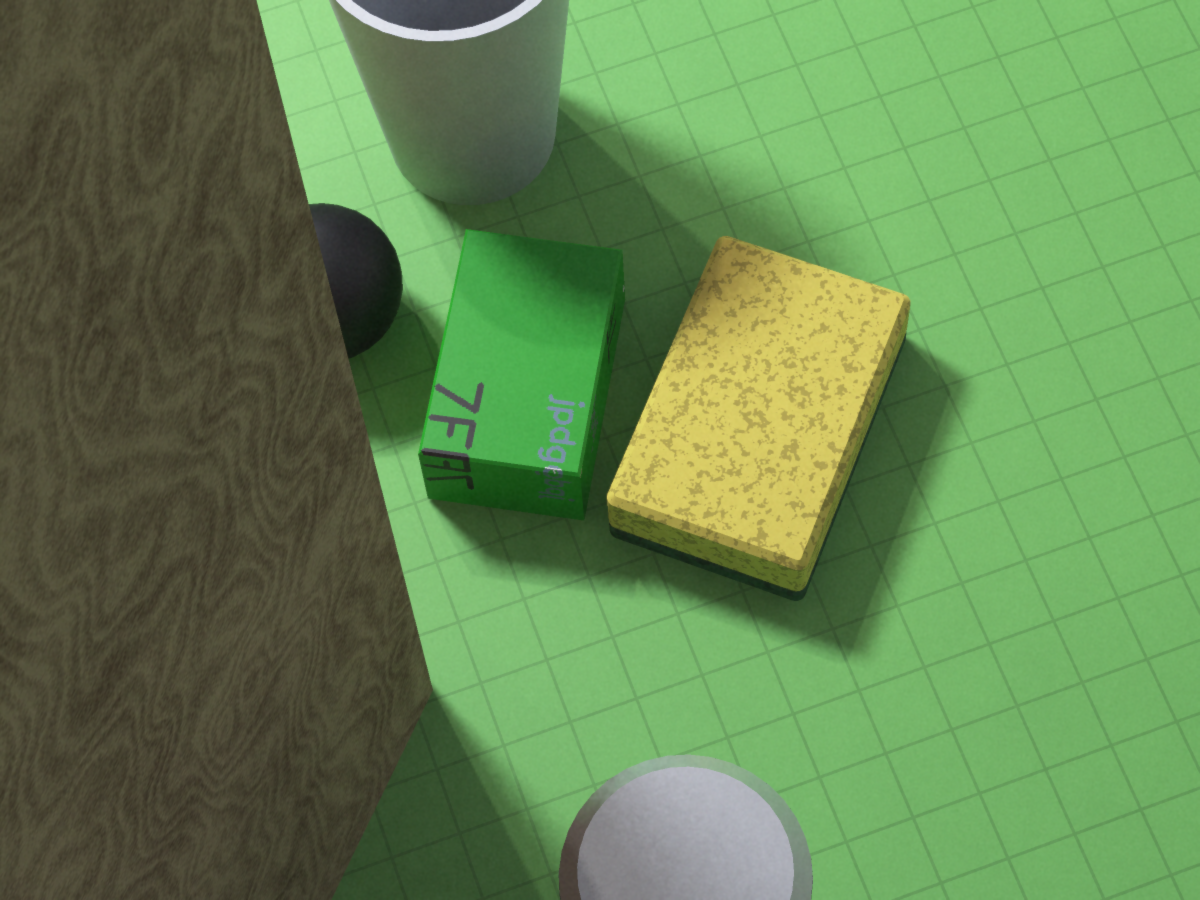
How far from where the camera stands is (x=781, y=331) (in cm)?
76.6

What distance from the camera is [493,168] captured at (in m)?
0.793

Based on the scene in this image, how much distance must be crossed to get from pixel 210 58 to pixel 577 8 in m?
0.402

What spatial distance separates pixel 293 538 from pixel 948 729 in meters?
0.228

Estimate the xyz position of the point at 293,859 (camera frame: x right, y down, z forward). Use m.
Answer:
(-0.073, 0.097, 0.679)

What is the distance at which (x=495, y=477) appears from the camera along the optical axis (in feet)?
2.475

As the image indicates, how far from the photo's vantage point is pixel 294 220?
1.685ft

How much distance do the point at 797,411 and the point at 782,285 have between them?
38mm

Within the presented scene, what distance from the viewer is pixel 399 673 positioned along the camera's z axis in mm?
712

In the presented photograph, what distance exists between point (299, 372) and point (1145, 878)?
29.2 cm

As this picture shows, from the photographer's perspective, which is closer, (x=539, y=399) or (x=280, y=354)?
(x=280, y=354)

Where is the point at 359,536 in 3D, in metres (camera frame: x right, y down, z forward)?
(-0.053, 0.019, 0.631)

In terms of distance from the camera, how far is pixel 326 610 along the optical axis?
0.627 m

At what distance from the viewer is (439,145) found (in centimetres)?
77.7

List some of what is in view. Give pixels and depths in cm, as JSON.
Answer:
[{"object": "box", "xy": [523, 374], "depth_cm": 75.7}]

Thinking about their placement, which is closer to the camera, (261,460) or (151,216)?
(151,216)

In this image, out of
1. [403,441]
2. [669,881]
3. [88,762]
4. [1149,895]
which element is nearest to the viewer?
[88,762]

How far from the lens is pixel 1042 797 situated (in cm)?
73.6
